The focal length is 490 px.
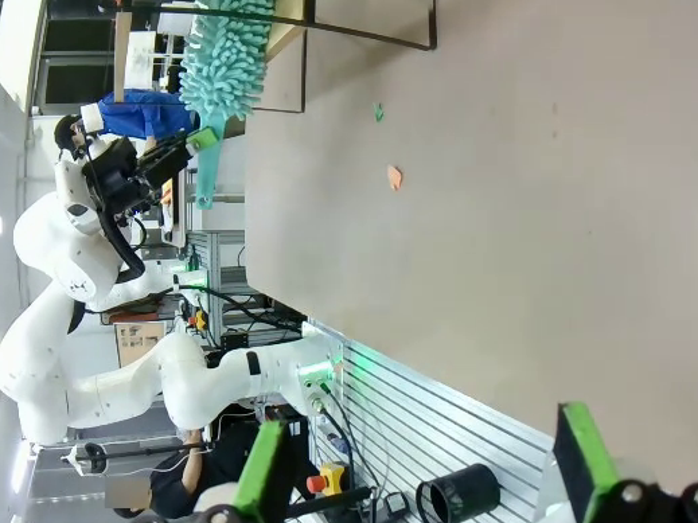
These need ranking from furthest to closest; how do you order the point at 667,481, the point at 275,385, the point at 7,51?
the point at 7,51 > the point at 275,385 > the point at 667,481

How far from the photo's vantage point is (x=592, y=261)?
358mm

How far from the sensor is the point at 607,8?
317mm

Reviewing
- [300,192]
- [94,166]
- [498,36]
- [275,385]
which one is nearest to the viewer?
[498,36]

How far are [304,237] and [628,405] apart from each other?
64.5 cm

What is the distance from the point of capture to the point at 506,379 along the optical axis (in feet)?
1.485

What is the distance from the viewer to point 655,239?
0.305 metres

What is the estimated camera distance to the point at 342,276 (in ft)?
2.482

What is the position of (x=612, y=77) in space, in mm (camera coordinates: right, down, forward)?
(203, -146, 325)

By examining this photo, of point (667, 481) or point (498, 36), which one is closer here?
point (667, 481)

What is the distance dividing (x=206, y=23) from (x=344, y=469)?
3.097 ft

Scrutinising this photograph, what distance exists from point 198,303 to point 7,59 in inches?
149.32

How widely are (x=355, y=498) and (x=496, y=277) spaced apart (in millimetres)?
507

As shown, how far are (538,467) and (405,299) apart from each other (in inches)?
10.91

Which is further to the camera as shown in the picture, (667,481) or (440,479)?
(440,479)

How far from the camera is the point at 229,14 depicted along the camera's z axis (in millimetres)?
431

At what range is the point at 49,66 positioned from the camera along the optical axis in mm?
4616

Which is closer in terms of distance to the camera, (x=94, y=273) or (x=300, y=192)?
(x=94, y=273)

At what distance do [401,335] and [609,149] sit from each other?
1.192 feet

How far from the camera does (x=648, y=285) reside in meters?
0.311

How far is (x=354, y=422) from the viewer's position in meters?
1.020

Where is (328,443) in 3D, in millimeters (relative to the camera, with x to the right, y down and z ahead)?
(-51, 440, 1134)

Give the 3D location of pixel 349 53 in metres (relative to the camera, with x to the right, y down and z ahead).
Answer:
(-0.001, -0.314, 0.693)
